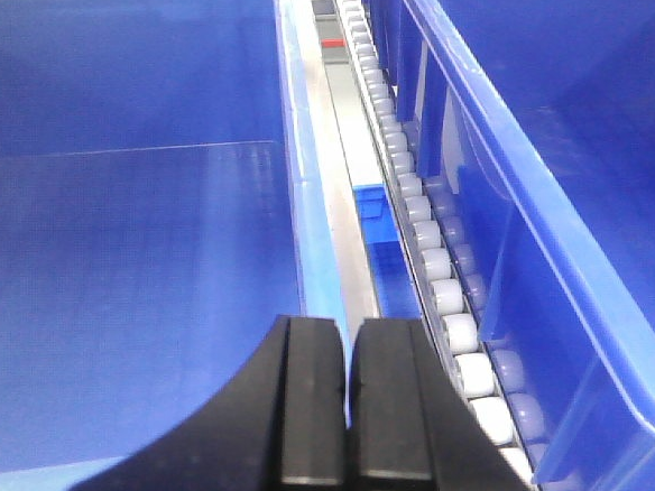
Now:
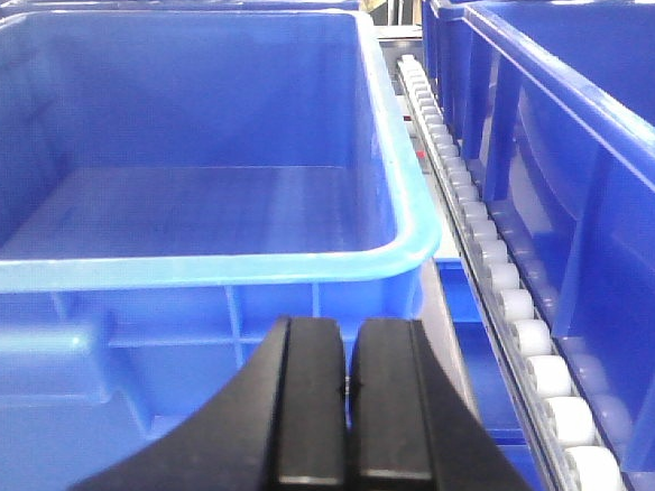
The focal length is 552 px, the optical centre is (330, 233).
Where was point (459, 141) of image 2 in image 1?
[394, 89]
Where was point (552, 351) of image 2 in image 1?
[478, 348]
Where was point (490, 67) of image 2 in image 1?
[420, 43]
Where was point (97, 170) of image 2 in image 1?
[9, 161]
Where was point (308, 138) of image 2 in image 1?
[236, 114]
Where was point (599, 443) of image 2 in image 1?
[517, 442]
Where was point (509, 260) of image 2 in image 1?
[442, 243]
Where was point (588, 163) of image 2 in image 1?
[508, 209]
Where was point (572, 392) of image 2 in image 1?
[495, 393]
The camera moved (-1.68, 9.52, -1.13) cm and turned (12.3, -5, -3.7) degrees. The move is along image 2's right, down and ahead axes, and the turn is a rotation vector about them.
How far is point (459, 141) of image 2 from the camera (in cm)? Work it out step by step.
Match in image 1: (394, 89)
Lens distortion: small
Corrected for the turn = (394, 89) rotated by (-12.3, 5, 3.7) degrees = (446, 215)
Parallax in y = 215 − 141 = 74 px
Pixels from centre = 215 − 233 = -18 px
Depth = (focal length × move down − pixels from centre × move ahead) ÷ parallax = (552 × 9.52 − (-18) × (-1.13)) ÷ 74 = (5255.04 − 20.34) ÷ 74 = 5234.7 ÷ 74 = 70.7 cm
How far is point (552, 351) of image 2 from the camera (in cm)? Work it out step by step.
Match in image 1: (478, 348)
Lens distortion: small
Corrected for the turn = (478, 348) rotated by (-12.3, 5, 3.7) degrees = (532, 497)
Parallax in y = 497 − 351 = 146 px
Pixels from centre = 497 − 233 = 264 px
Depth = (focal length × move down − pixels from centre × move ahead) ÷ parallax = (552 × 9.52 − 264 × (-1.13)) ÷ 146 = (5255.04 − (-298.32)) ÷ 146 = 5553.36 ÷ 146 = 38.0 cm
